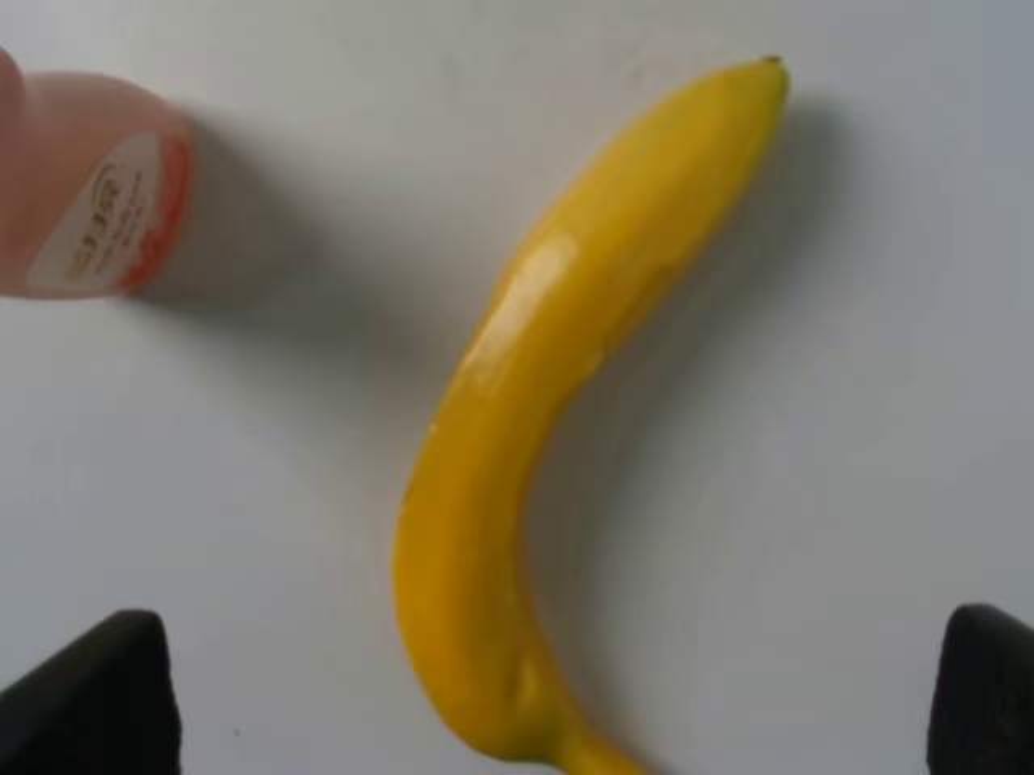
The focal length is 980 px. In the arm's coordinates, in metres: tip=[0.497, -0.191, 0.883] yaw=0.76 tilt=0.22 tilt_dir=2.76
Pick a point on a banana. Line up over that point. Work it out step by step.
Banana: at (533, 451)
Spot straight below the gripper: (561, 409)
Gap right in the image ≈ -0.008 m
Gap up in the image ≈ -0.011 m
Image right, in the arm's axes = (cos(yaw), sin(yaw)) = (cos(0.76), sin(0.76)) = (0.725, 0.689)
Image up, in the arm's axes = (-sin(yaw), cos(yaw)) = (-0.689, 0.725)
Move = gap right × image right + gap up × image up = -0.008 × (0.725, 0.689) + (-0.011) × (-0.689, 0.725) = (0.002, -0.013) m
New position = tip + move = (0.497, -0.191) + (0.002, -0.013) = (0.499, -0.204) m
Distance to move = √(0.002² + (-0.013)²) = 0.013 m
Lined up already (within 0.02 m)? 0.013 < 0.02, so yes
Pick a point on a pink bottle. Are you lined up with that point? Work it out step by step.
Pink bottle: at (83, 188)
Spot straight below the gripper: (561, 409)
Gap right in the image ≈ -0.103 m
Gap up in the image ≈ 0.053 m
Image right, in the arm's axes = (cos(yaw), sin(yaw)) = (cos(0.76), sin(0.76)) = (0.725, 0.689)
Image up, in the arm's axes = (-sin(yaw), cos(yaw)) = (-0.689, 0.725)
Move = gap right × image right + gap up × image up = -0.103 × (0.725, 0.689) + 0.053 × (-0.689, 0.725) = (-0.111, -0.033) m
New position = tip + move = (0.497, -0.191) + (-0.111, -0.033) = (0.386, -0.224) m
Distance to move = √((-0.111)² + (-0.033)²) = 0.116 m
Lined up (within 0.02 m)? 0.116 ≥ 0.02, so no
